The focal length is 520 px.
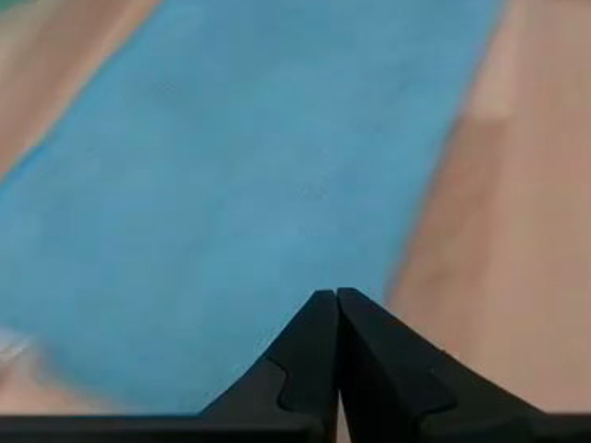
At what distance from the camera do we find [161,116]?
20.8 cm

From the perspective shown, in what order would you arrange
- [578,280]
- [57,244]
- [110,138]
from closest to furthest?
[578,280] < [57,244] < [110,138]

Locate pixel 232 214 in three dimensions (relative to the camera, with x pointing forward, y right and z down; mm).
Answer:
(182, -22, -3)

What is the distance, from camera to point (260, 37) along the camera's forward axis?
227 mm

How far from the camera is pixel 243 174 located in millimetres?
190

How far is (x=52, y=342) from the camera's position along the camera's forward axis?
16.2 centimetres

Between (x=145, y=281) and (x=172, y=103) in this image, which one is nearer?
(x=145, y=281)

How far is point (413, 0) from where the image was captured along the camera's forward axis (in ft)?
0.761

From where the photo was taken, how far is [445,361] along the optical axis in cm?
7.2

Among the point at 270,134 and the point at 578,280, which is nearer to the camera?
the point at 578,280

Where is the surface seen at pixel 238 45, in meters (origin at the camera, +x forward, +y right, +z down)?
(0.226, -0.025, -0.077)

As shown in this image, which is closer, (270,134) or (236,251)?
(236,251)

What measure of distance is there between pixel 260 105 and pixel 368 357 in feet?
0.486

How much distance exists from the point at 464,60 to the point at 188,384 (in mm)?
162

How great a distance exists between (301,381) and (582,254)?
13.3cm

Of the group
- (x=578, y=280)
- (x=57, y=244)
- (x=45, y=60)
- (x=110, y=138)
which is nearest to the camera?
(x=578, y=280)

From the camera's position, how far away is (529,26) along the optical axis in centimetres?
21.9

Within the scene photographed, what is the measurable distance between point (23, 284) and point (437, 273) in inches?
5.41

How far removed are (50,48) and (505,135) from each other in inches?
7.88

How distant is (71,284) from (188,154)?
0.063 m

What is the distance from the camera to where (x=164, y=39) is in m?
0.232

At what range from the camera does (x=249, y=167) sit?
19.1cm

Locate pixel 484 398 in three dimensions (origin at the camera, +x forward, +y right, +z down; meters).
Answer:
(0.062, 0.022, 0.021)
